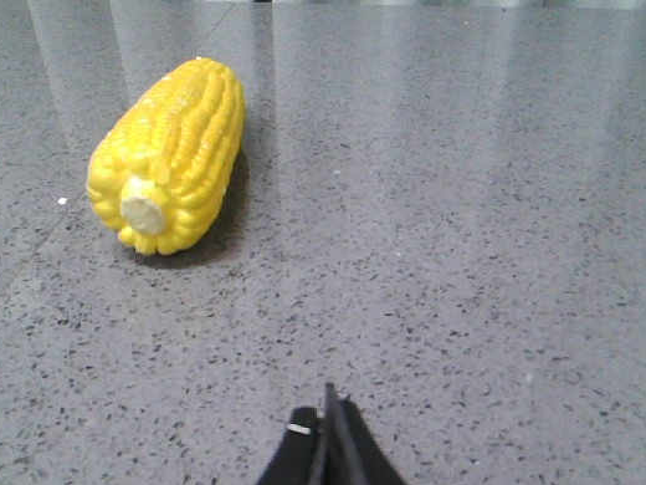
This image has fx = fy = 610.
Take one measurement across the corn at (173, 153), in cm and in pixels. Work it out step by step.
Physical span ≈ 5.4 cm
Edge pixels: (125, 112), (224, 197)
Span in the image = √((224 - 125)² + (197 - 112)²) = 130 px
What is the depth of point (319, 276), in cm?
23.9
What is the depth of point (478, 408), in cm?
18.3
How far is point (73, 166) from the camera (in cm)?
31.9
